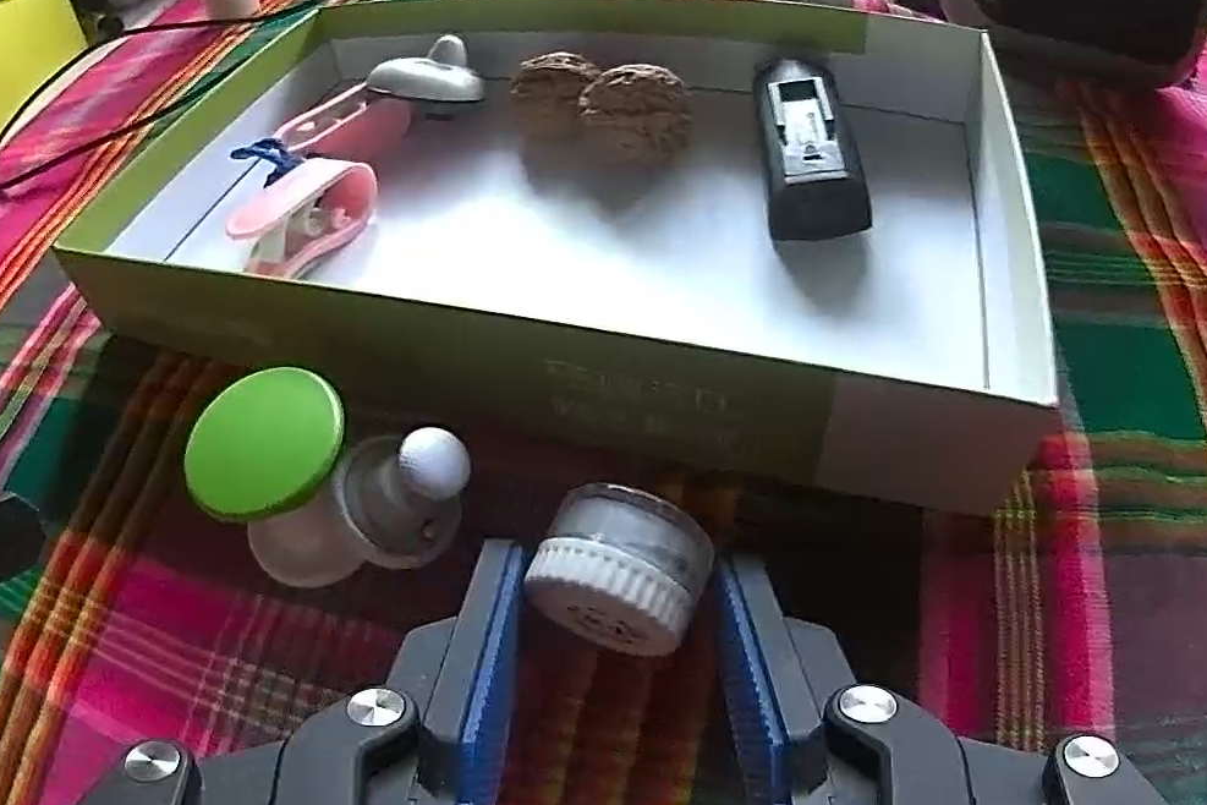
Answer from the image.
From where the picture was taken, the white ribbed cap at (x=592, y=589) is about 10 centimetres away.
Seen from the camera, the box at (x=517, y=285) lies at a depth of 19 centimetres.
